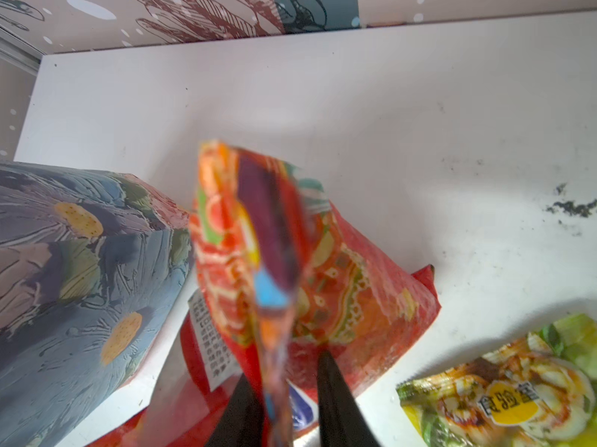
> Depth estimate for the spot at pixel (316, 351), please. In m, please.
Estimated at 0.088 metres.
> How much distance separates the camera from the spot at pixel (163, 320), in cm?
Depth: 27.9 centimetres.
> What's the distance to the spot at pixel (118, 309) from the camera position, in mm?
196 millimetres, roughly.
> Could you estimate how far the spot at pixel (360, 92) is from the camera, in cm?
I'd say 24.2 centimetres.
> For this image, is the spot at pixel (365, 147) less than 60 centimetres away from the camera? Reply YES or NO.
YES
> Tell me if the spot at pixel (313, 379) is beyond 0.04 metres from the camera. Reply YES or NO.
YES
